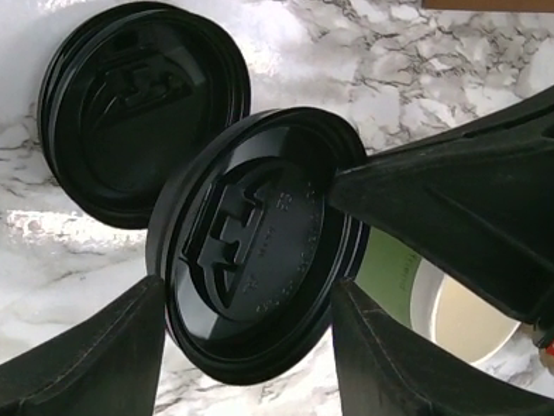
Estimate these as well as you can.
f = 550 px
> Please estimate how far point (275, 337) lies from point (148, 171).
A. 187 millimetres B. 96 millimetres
B
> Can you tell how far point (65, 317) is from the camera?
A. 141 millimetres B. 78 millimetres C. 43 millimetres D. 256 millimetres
D
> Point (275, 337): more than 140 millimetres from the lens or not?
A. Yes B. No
A
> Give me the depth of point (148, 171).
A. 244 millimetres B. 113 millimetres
A
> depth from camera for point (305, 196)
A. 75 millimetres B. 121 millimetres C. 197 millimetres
C
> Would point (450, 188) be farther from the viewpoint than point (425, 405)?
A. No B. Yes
B
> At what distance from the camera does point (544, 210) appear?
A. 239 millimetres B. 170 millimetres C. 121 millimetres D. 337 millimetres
B
